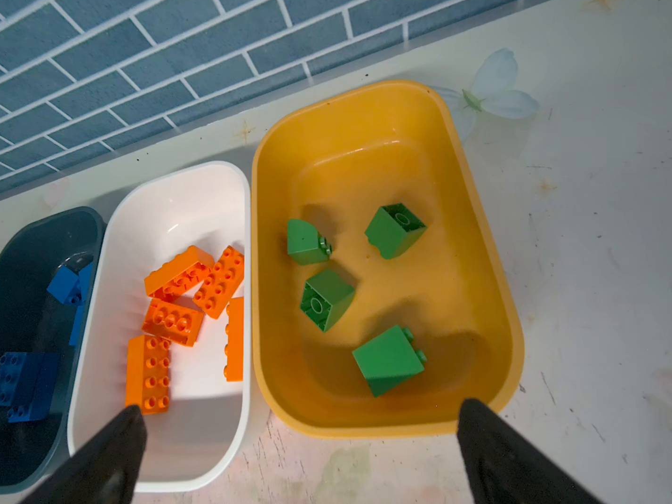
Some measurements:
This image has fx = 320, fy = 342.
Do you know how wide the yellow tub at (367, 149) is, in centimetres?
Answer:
16.5 cm
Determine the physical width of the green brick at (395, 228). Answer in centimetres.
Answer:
4.3 cm
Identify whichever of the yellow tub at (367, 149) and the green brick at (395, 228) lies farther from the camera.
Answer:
the yellow tub
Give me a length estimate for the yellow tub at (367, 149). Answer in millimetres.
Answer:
246 mm
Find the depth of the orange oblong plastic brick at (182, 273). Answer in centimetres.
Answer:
32.0 cm
